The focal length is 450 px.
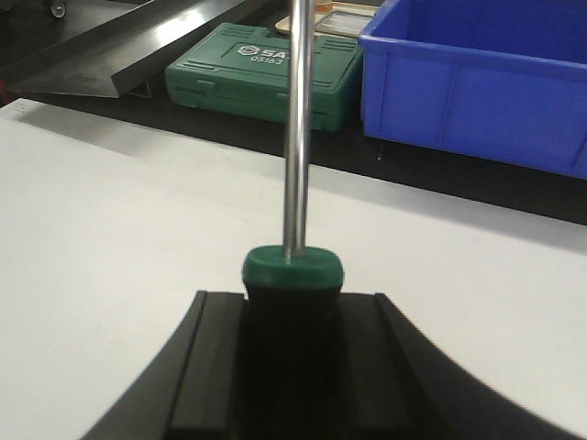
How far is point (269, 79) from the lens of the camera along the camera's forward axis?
0.783m

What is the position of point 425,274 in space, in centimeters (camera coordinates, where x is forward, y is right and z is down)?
(58.7, 17.2, 9.1)

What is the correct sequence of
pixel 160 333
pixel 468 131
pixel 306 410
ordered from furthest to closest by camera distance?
1. pixel 468 131
2. pixel 160 333
3. pixel 306 410

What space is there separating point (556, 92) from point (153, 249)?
577 mm

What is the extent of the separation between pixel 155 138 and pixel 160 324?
42.1 centimetres

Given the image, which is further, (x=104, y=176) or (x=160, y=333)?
(x=104, y=176)

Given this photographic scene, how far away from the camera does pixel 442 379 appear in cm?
8.1

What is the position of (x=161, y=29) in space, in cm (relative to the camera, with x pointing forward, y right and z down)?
(112.6, -32.0, -43.0)

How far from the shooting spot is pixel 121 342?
514 mm

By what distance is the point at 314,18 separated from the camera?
0.423ft

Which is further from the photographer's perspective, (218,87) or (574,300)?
(218,87)

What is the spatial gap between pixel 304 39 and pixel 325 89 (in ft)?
2.173

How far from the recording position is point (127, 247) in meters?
0.630

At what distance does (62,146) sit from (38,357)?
17.69 inches

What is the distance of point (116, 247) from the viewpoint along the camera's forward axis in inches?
24.74

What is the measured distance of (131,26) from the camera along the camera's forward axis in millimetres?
1157

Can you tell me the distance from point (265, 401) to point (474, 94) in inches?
25.05

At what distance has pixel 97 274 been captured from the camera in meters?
0.592

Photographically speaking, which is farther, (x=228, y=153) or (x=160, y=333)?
(x=228, y=153)

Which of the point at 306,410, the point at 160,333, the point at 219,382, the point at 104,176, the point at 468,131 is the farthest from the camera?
the point at 104,176

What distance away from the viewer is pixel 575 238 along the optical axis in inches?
24.86

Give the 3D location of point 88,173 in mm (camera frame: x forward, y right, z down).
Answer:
(764, -340, -51)

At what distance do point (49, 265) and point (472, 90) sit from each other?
2.053 ft
